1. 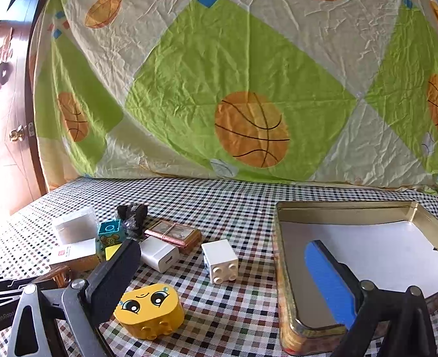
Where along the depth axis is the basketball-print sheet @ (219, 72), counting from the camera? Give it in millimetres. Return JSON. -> {"value_mm": 366}
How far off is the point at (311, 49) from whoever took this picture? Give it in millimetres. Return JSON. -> {"value_mm": 313}
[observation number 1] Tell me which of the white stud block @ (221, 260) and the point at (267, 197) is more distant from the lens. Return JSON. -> {"value": "point at (267, 197)"}
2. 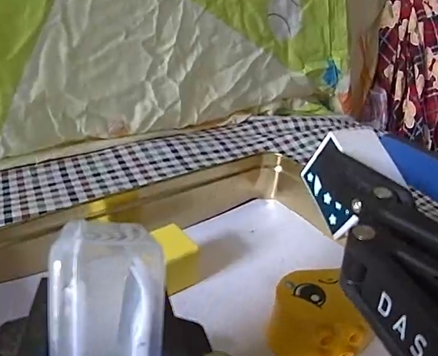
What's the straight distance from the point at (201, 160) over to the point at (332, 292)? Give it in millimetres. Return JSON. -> {"value_mm": 226}
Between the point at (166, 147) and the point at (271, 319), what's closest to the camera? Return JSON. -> {"value": "point at (271, 319)"}
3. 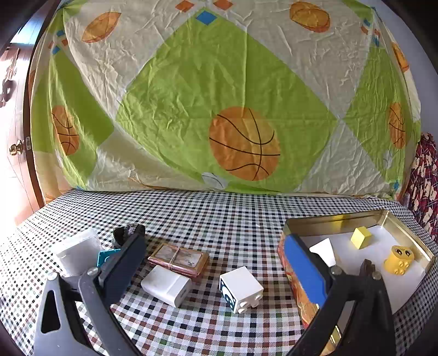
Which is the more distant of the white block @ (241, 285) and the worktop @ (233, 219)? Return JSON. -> {"value": "worktop"}
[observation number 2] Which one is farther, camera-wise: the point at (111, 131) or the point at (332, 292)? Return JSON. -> {"value": "point at (111, 131)"}
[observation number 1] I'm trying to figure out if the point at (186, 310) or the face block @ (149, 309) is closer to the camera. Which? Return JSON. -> {"value": "face block @ (149, 309)"}
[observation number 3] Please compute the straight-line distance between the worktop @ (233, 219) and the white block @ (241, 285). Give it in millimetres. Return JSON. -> {"value_mm": 175}
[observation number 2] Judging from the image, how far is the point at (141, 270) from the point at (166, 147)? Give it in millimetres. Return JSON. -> {"value_mm": 324}
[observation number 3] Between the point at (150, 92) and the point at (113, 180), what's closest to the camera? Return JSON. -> {"value": "point at (150, 92)"}
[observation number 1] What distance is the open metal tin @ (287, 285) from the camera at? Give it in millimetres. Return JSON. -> {"value_mm": 137}
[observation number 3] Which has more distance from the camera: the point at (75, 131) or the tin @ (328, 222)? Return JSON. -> {"value": "point at (75, 131)"}
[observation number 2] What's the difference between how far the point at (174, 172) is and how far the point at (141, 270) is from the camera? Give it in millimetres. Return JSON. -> {"value_mm": 283}
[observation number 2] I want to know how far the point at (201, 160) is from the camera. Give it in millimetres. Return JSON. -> {"value_mm": 385}
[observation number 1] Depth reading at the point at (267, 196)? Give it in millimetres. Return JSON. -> {"value_mm": 398}
